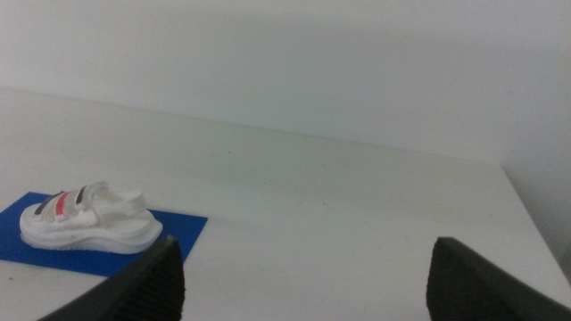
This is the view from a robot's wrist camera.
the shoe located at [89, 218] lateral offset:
17.4cm left
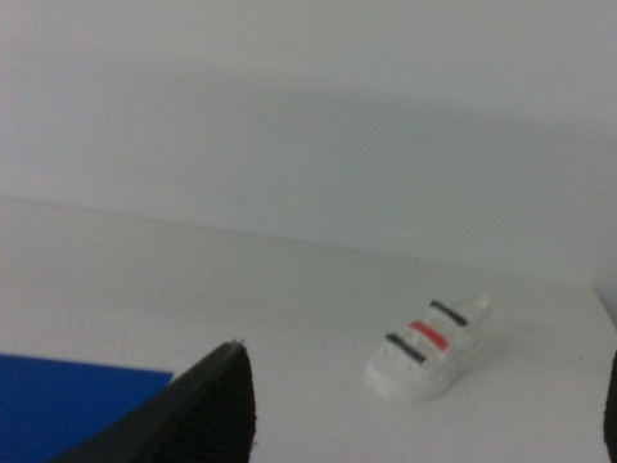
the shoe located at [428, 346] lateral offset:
1.5cm right
